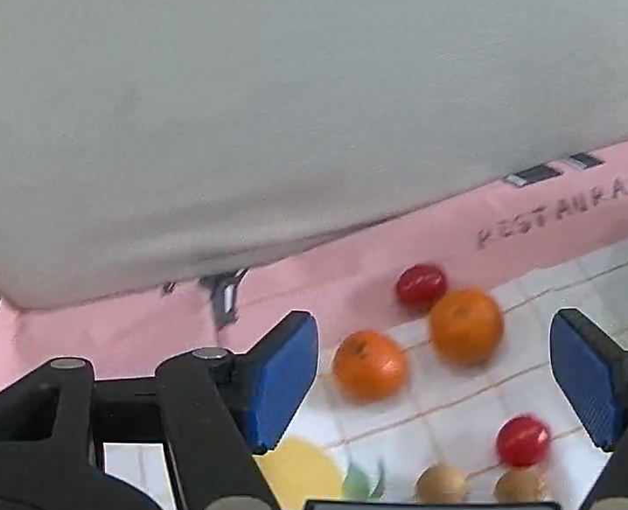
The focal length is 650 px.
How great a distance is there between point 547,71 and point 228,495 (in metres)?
0.499

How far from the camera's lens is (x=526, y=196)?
0.487 meters

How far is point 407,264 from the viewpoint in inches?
18.30

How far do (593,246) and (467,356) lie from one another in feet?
0.454

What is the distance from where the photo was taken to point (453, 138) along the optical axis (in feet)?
1.664

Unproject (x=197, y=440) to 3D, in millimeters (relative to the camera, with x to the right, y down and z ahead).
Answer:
(-16, 24, 83)

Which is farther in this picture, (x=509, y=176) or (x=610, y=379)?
(x=509, y=176)

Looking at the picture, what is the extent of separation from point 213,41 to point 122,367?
0.805ft

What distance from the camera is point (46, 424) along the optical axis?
94 mm

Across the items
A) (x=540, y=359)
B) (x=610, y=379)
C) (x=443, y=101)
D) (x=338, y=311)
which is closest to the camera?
(x=610, y=379)

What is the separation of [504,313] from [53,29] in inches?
15.12

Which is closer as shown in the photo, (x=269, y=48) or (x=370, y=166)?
(x=269, y=48)

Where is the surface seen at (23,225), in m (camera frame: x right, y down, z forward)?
(-0.241, -0.017, 0.500)

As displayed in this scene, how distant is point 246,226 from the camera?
519 millimetres

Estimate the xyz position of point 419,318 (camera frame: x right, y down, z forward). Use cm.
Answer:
(7.0, 4.3, 43.4)

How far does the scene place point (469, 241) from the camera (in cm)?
47.2

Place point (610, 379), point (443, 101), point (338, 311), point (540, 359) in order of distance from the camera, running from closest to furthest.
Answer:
1. point (610, 379)
2. point (540, 359)
3. point (338, 311)
4. point (443, 101)

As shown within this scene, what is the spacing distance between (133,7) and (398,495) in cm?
37.4

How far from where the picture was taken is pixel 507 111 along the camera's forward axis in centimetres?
50.3

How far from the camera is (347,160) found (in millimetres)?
504

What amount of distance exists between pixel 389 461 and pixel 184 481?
31.9cm

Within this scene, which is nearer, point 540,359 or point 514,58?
point 540,359

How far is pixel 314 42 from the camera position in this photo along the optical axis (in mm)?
464
